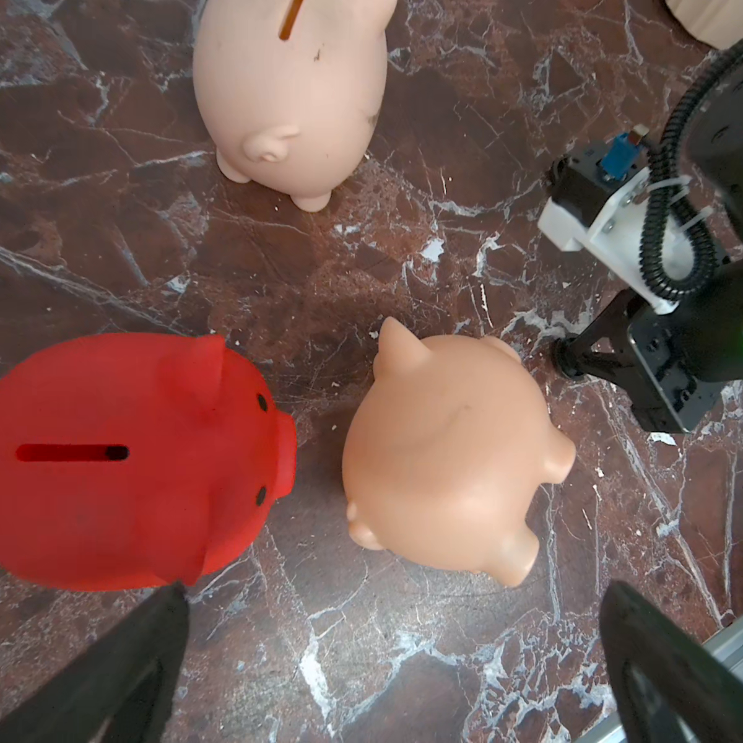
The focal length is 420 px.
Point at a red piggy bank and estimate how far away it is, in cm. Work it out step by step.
Position in the image: (108, 463)
Opposite edges: (30, 357), (219, 569)
Apparent size = sqrt((219 - 30)^2 + (569 - 357)^2) = 284 px
Real size ≈ 10.0 cm
Depth = focal length * real size / apparent size = 420 * 10.0 / 284 = 14.8 cm
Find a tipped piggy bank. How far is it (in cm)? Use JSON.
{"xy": [448, 457], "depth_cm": 18.1}
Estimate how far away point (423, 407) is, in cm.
19.1
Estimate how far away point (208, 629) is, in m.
0.227
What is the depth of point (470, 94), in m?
0.344
